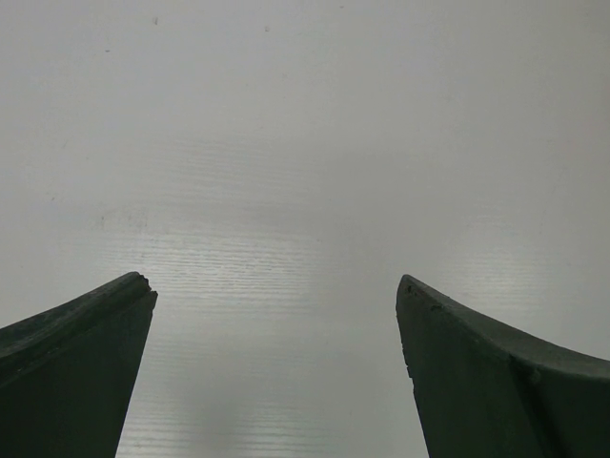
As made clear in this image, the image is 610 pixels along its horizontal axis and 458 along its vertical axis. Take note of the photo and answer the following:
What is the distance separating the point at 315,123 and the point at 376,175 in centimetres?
6.4

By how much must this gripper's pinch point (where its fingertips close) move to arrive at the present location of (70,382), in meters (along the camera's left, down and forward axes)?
(0.042, 0.017, -0.057)

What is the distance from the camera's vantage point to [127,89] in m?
0.32

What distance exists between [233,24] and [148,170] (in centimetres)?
14.4

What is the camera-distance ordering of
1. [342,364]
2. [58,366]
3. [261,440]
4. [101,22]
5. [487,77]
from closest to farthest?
[58,366]
[261,440]
[342,364]
[101,22]
[487,77]

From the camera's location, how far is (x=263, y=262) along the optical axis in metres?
0.30

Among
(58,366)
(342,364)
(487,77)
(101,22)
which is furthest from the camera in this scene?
(487,77)

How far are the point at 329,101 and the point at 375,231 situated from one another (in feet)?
0.37

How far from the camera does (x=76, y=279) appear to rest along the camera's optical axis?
28.0cm

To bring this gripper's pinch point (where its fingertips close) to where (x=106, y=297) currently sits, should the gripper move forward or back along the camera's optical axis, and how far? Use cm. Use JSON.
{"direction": "back", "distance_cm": 3.6}

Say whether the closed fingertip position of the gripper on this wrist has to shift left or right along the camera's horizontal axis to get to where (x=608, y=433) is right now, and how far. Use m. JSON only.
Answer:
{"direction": "right", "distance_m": 0.051}

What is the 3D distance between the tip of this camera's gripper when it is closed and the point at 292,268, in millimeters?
159

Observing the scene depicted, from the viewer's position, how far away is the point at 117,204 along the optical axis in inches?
11.64

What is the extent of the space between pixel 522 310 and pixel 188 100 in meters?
0.31

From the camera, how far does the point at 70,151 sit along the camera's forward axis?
0.30 m

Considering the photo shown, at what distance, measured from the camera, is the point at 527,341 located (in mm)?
88

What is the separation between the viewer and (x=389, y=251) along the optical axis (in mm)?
324

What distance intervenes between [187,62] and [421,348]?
0.30 metres

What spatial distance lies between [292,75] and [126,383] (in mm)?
283

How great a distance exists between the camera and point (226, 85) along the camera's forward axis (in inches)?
13.01

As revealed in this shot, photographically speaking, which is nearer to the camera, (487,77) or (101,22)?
(101,22)

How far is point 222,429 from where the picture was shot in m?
0.28

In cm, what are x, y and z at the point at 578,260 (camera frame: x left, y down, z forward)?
(-22.5, 2.7, 35.0)

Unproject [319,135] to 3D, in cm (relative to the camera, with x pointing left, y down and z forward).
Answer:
(-1.1, -7.5, 33.4)

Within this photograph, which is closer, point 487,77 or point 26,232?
point 26,232

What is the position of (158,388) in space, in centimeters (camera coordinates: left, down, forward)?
(10.0, 10.9, 27.5)
